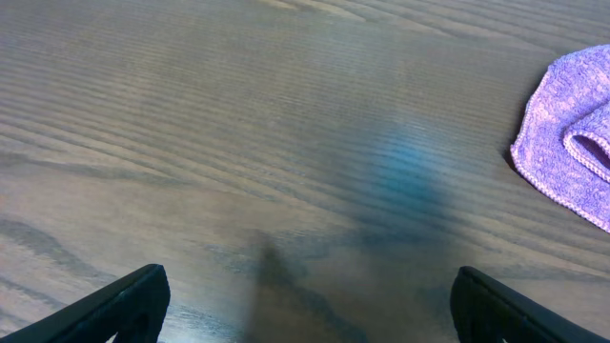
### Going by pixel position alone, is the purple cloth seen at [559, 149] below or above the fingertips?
above

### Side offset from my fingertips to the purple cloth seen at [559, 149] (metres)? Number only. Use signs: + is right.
0.170

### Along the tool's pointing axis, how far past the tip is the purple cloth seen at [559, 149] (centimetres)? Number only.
12.2

